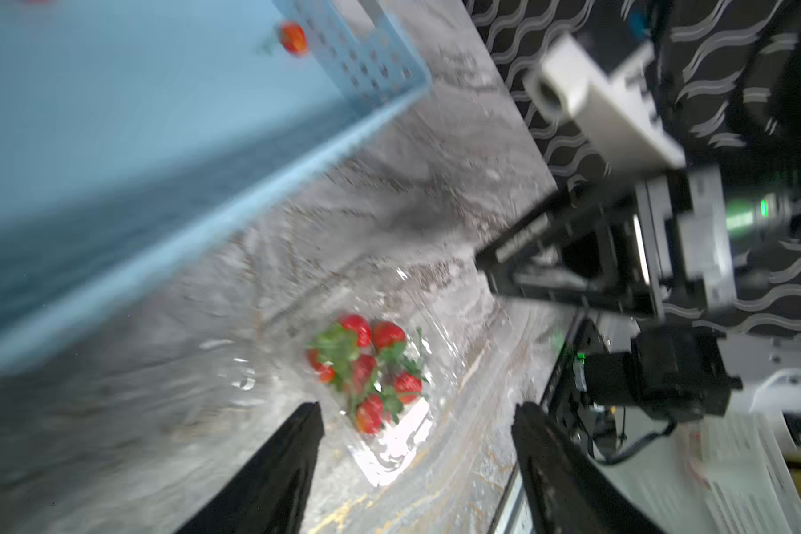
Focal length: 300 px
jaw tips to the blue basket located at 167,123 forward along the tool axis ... 145 mm
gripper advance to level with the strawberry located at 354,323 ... 114 mm
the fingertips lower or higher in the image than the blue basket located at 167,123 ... Lower
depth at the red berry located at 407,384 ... 231 mm
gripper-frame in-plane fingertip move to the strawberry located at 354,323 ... Left: 50 mm, down: 55 mm
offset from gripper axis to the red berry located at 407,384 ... Left: 10 mm, down: 100 mm
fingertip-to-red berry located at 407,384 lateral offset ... Left: 10 mm
